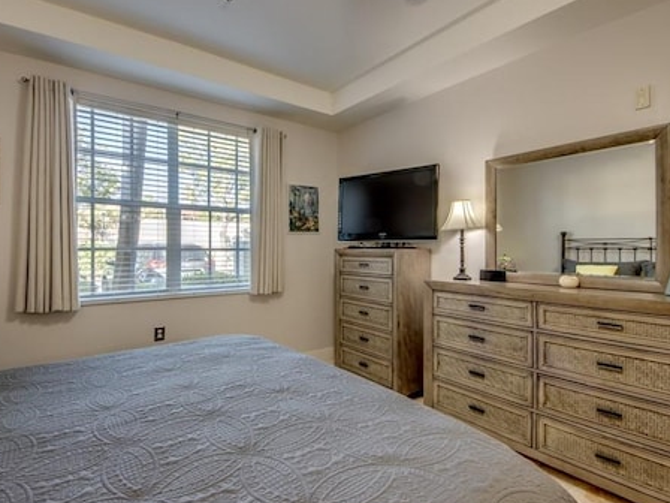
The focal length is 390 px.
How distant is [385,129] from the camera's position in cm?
379

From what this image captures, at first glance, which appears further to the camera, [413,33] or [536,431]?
[413,33]

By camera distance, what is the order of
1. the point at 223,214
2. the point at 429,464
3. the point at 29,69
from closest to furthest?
the point at 429,464 → the point at 29,69 → the point at 223,214

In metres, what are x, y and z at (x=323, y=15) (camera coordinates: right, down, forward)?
(-0.08, -1.53, 2.48)

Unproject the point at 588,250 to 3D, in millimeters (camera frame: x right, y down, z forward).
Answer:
(1495, -8, 2397)

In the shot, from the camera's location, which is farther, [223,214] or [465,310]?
[223,214]

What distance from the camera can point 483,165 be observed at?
2.98 m

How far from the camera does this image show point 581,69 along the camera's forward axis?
2438mm

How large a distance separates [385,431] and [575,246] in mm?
1890

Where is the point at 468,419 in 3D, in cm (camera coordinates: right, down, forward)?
(85, 108, 257)

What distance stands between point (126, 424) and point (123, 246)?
7.13 feet

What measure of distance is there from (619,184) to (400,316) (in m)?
1.70

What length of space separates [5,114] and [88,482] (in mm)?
2704

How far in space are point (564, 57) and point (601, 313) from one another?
1613 millimetres

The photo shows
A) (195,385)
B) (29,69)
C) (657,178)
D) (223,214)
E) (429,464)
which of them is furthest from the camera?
(223,214)

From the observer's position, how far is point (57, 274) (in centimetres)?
256

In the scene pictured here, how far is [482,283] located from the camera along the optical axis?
2.64 meters

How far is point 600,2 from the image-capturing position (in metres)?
2.10

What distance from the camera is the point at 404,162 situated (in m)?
3.61

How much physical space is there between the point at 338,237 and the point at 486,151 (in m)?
1.64

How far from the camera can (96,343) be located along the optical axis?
2.85 m

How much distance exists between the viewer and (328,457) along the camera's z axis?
105 centimetres

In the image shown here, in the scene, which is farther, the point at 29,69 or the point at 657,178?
the point at 29,69
